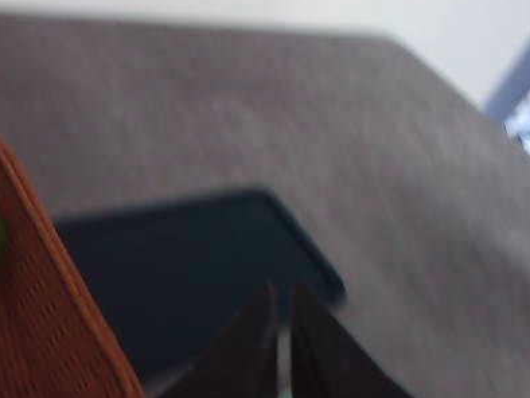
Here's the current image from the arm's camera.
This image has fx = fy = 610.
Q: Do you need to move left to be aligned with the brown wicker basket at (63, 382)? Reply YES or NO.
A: YES
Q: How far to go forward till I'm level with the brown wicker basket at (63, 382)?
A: Along the tool axis, the brown wicker basket at (63, 382) sits beyond the tool tip by 216 millimetres.
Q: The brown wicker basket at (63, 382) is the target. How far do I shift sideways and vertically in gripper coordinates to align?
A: To line the gripper up with the brown wicker basket at (63, 382) in its own frame, it should move 144 millimetres to the left and 206 millimetres down.
